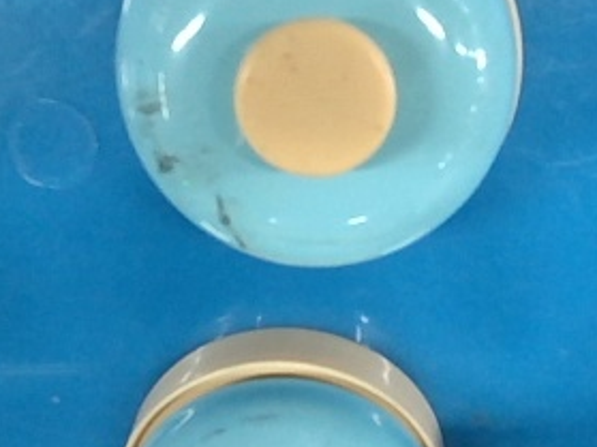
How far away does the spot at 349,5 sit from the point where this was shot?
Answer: Close to 10.3 cm.
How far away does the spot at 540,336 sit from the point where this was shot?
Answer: Close to 15.6 cm.
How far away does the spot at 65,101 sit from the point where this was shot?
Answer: Close to 14.9 cm.
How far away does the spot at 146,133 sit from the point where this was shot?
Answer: Close to 11.7 cm.
